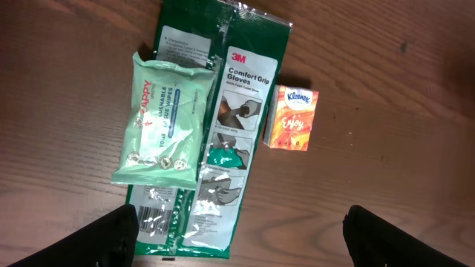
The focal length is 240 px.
- fingers-to-light green wipes pack at (171,88) vertical offset, tool frame: Up: 1.1 cm.
- vertical error from the gripper's centerline to the long dark green glove pack at (218,36), wrist view: Up: 5.3 cm.
- fingers to the light green wipes pack at (171,88) forward along the tool axis: 15.1 cm.
